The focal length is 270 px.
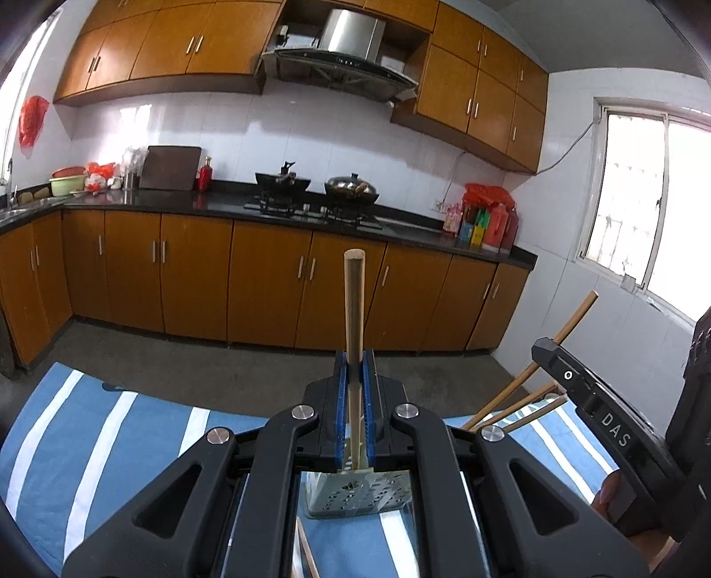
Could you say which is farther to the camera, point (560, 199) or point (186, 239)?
point (560, 199)

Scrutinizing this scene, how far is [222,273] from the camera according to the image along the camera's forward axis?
3.975ft

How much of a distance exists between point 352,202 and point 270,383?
1.040 m

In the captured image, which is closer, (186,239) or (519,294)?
(186,239)

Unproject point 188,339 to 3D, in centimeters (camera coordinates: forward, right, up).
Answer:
(134.9, -95.0, -29.4)

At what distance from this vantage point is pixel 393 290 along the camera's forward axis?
147.9 cm

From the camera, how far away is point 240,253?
1194mm

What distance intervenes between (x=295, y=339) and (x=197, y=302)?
57.0 cm

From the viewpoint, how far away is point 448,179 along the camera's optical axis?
6.139ft

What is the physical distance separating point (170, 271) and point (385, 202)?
1.420 meters

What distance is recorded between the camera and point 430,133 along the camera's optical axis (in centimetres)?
163.4

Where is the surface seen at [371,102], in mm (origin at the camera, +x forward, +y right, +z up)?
(1533, 115, 1241)

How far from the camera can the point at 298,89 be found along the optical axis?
1.390m

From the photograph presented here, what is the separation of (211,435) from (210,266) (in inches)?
51.09

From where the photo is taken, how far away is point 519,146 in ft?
4.943

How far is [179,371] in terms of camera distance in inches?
44.30

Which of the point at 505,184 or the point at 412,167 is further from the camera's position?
the point at 505,184
